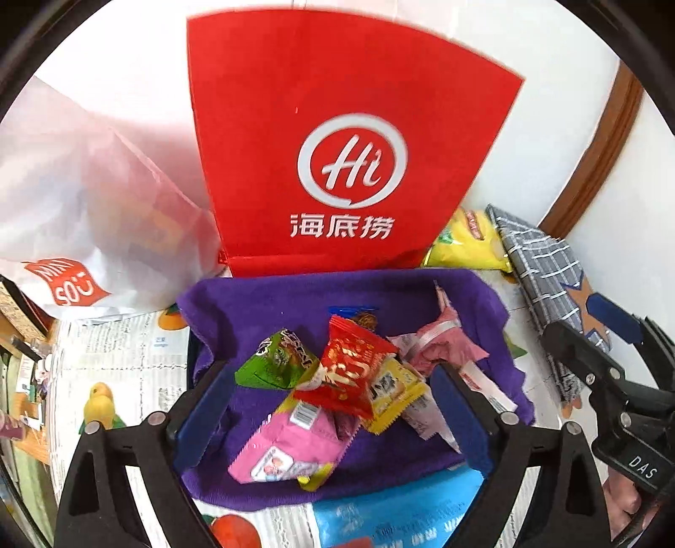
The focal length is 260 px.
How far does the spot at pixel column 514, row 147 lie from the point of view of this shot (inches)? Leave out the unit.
11.9

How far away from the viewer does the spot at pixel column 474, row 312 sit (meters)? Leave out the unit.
0.285

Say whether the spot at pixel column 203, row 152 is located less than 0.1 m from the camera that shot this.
Nope.

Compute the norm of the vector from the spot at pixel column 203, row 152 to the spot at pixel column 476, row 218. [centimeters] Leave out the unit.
37.5

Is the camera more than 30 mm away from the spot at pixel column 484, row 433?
Yep.

